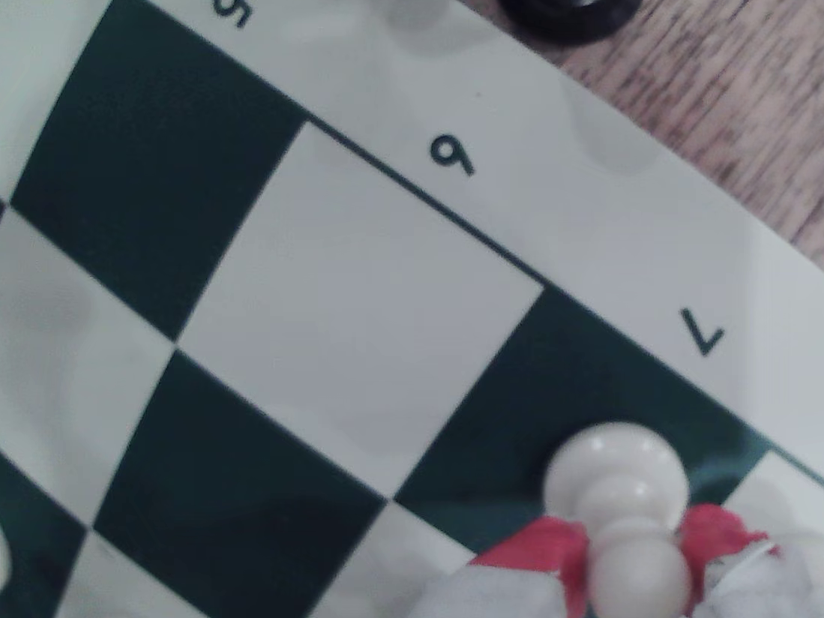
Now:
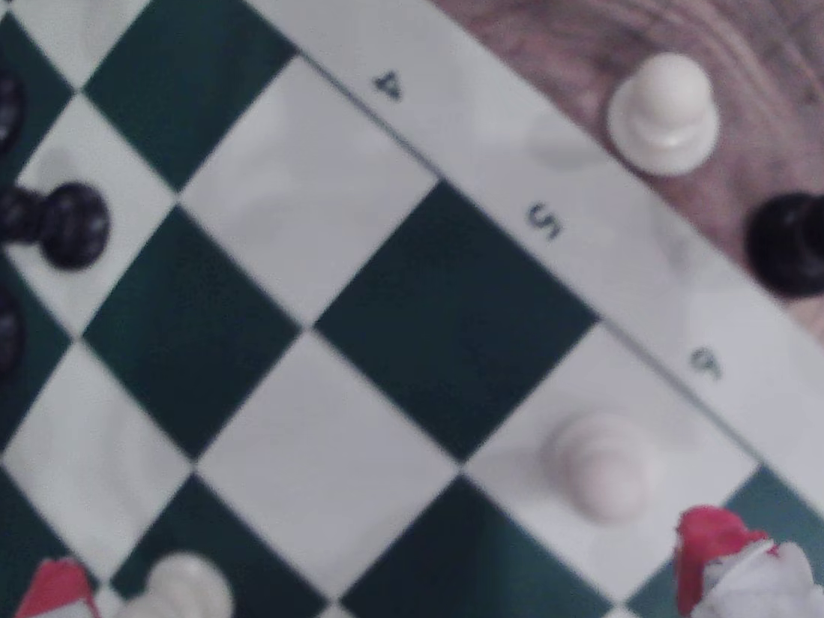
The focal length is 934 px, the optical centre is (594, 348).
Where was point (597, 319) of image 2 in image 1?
[303, 117]
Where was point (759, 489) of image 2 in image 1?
[552, 319]
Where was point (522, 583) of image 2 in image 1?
[270, 472]
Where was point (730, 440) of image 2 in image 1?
[501, 258]
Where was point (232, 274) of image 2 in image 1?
out of view
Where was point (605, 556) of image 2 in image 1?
[361, 428]
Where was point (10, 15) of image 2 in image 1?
out of view
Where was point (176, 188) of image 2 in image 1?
out of view
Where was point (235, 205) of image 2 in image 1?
out of view
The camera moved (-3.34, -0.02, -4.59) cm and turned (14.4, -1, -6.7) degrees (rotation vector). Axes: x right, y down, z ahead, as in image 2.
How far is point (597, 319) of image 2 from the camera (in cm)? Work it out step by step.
Same point in image 1: (303, 117)
Lens distortion: too large to triangulate
Depth ≈ 15.8 cm
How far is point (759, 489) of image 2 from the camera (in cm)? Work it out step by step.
Same point in image 1: (552, 319)
Lens distortion: small
Corrected for the turn = (552, 319) rotated by (-14.4, 1, 6.7) degrees = (557, 553)
Shift in x = 557 - 759 = -202 px
Pixels from centre = 557 - 594 = -37 px
Depth = (focal length * move right - pixels from centre * move ahead) / shift = (934 * (-3.34) - (-37) * (-4.59)) / (-202) = (-3119.56 - 169.83) / (-202) = -3289.39 / (-202) = 16.3 cm
